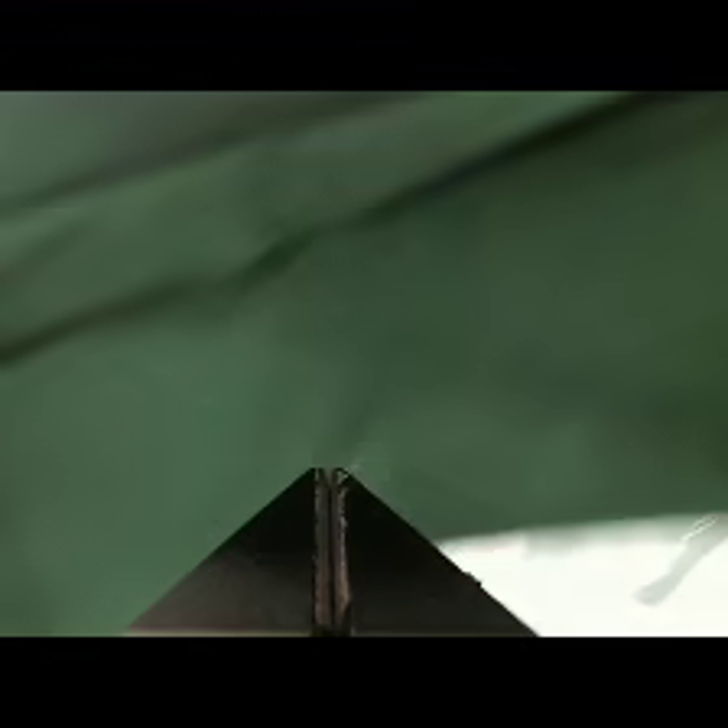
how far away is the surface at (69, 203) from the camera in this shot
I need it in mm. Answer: 216
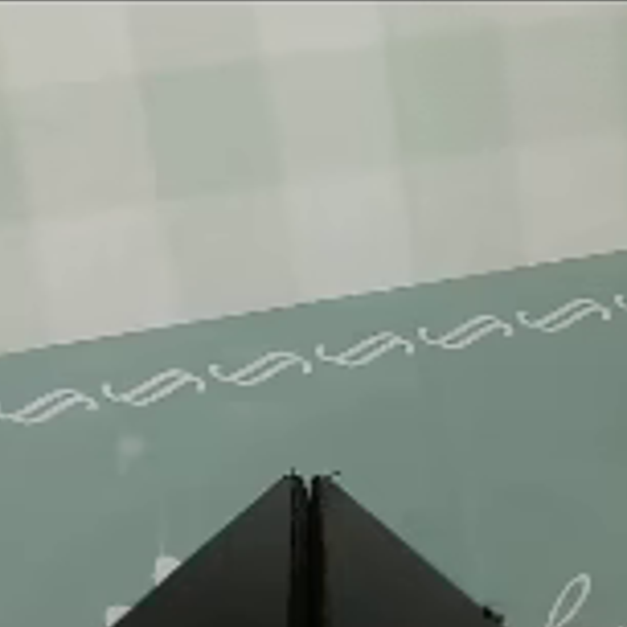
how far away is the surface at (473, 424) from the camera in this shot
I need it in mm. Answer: 325
